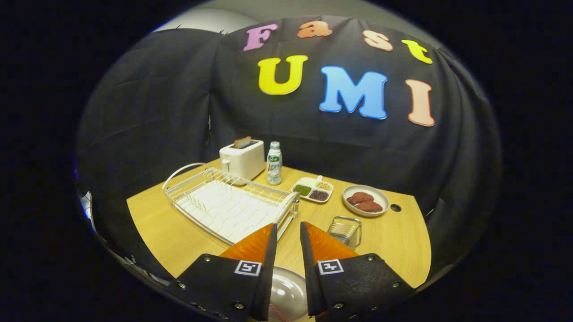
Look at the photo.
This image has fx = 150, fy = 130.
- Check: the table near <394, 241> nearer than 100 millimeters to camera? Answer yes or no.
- No.
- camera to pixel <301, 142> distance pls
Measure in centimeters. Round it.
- About 75 centimeters.
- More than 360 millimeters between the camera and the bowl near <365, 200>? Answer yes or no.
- Yes.
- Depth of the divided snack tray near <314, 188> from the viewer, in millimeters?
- About 570 millimeters.
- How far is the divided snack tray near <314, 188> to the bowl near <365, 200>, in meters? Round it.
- About 0.21 meters.
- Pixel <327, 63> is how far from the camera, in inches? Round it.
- About 22 inches.
